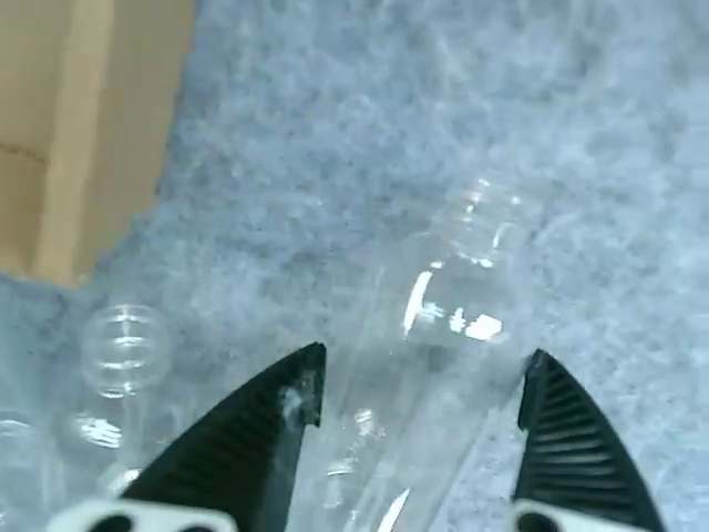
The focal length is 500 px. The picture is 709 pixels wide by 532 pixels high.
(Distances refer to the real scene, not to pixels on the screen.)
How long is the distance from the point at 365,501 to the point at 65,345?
0.345ft

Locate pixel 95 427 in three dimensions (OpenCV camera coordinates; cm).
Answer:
(-8.7, 5.1, 16.1)

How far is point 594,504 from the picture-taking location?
0.257 ft

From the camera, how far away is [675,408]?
146 mm

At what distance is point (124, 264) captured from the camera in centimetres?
13.3

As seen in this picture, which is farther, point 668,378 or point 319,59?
point 668,378

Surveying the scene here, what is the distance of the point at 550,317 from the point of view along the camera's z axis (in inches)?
5.26

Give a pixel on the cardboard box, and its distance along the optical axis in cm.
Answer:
[67,133], 7.5 cm

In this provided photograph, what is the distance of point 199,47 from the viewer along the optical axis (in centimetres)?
10.7

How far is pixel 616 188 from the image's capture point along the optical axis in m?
0.12

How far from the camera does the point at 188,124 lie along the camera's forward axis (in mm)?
115

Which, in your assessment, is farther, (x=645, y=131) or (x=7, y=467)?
(x=7, y=467)

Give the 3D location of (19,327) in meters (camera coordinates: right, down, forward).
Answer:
(-0.100, 0.017, 0.144)

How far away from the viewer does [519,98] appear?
0.11 metres

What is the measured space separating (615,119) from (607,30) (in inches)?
0.72

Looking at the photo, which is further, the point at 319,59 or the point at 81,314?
the point at 81,314

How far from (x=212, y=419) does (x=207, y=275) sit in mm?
48

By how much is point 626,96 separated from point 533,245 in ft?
0.12

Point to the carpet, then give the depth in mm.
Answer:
(443, 90), 109 mm
